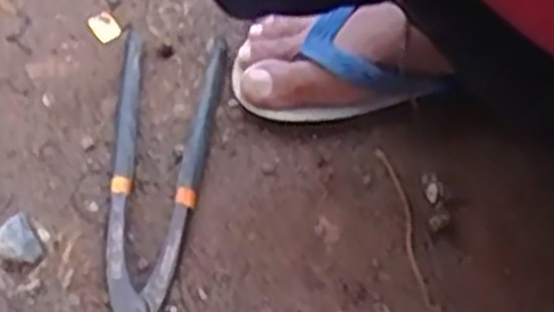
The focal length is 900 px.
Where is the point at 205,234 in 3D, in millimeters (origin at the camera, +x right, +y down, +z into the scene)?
(-44, 48, 550)

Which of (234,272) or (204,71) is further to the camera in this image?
(204,71)

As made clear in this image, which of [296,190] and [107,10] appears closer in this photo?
[296,190]

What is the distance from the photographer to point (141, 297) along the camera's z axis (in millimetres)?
521

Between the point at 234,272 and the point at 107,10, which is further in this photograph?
the point at 107,10

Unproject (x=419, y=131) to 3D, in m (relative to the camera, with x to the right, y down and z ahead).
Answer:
(0.088, -0.015, 0.563)

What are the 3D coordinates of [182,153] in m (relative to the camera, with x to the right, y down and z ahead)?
(-0.059, -0.002, 0.566)

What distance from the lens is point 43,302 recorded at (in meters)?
0.536

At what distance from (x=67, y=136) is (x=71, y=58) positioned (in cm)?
5.8

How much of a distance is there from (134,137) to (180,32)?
0.295 ft

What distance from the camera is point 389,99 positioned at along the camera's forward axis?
56.3 centimetres

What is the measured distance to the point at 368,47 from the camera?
1.788 ft

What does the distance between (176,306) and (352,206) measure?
12.3 cm

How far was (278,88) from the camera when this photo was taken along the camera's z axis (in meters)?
0.563

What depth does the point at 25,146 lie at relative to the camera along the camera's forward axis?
581 mm

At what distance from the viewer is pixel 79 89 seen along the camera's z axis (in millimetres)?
600

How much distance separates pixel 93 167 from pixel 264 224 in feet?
0.382

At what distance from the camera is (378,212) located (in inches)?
21.83

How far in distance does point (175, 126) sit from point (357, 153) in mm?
118

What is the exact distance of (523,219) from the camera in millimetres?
539

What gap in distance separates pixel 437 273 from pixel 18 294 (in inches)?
9.85
